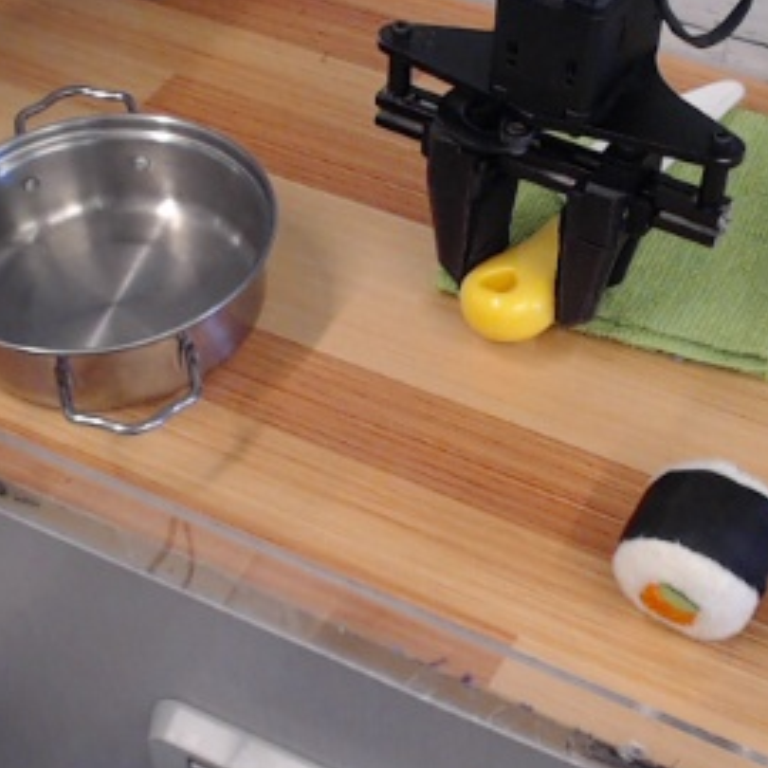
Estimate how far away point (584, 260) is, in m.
0.459
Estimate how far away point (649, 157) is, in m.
0.446
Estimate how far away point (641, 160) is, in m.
0.445
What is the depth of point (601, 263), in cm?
45.6
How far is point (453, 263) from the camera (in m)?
0.487
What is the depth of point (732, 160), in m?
0.430
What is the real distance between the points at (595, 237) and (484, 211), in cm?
4.4
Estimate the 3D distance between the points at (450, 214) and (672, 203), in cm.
6.4
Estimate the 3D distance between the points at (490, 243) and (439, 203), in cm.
3.0
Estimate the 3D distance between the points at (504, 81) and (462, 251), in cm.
6.0
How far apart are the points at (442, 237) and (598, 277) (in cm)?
4.9
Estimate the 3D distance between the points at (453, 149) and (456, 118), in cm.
0.9
